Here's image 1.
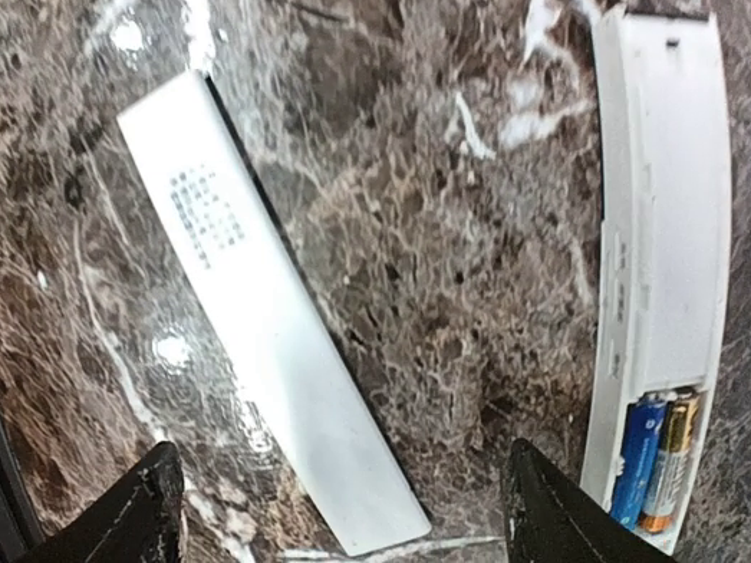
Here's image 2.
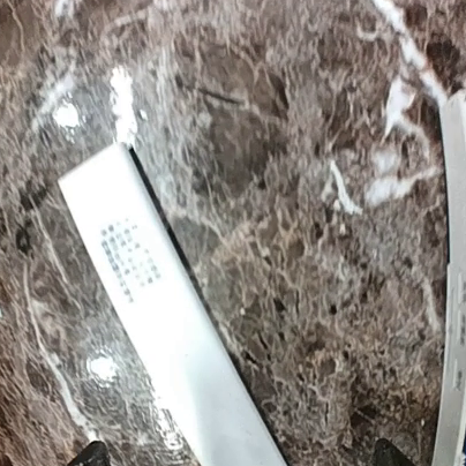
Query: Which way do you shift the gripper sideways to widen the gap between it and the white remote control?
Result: right
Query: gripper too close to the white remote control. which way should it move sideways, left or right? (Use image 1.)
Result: right
